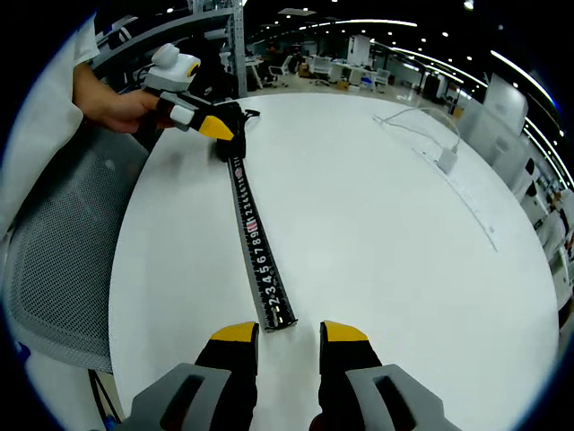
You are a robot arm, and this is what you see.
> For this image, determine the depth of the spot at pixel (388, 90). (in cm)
Approx. 327.4 centimetres
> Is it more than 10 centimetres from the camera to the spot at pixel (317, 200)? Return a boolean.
True
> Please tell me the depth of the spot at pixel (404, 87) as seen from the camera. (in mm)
Approx. 3590 millimetres
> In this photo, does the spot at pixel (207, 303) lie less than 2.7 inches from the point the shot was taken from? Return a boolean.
False
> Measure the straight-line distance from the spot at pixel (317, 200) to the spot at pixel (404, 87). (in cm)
Approx. 622.8 centimetres
